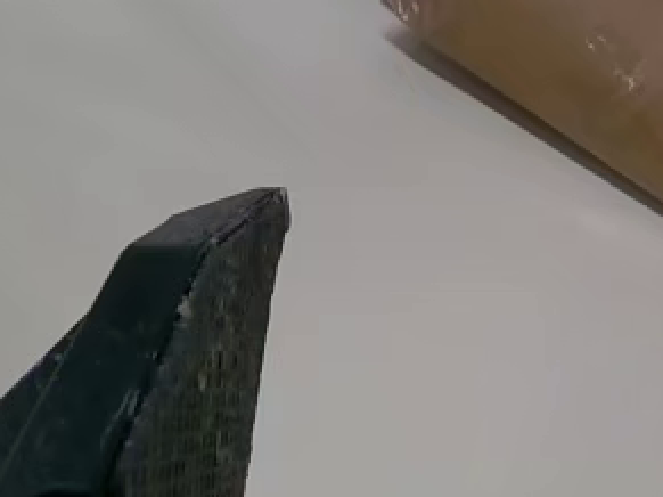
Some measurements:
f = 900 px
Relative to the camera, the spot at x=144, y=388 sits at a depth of 67 mm.
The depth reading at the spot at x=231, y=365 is 86 mm.
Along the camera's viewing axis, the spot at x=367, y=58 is 338 mm out.
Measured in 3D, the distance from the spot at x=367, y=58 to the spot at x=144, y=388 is 284 mm.
